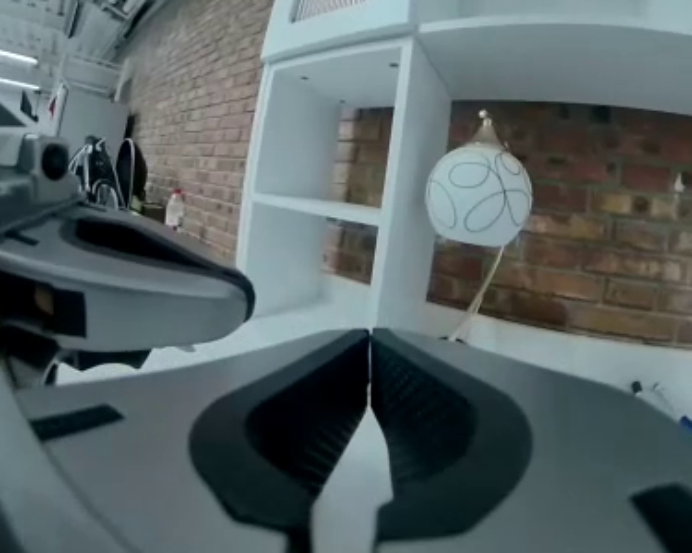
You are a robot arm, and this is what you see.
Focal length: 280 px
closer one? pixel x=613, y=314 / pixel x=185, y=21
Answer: pixel x=613, y=314
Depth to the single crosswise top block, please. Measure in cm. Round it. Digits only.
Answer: Not visible.
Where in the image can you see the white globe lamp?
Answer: x=478, y=194
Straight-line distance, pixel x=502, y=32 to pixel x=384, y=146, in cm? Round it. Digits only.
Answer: 43
